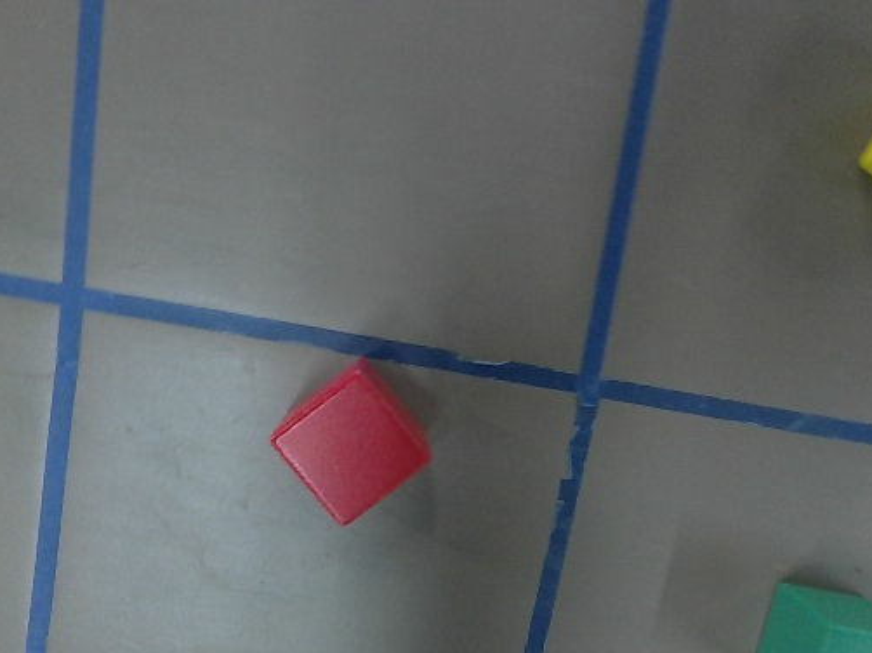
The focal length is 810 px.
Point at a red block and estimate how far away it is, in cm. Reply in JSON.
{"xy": [353, 443], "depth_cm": 33.1}
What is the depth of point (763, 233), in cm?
36.9
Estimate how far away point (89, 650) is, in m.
0.395
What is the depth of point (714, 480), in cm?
39.0
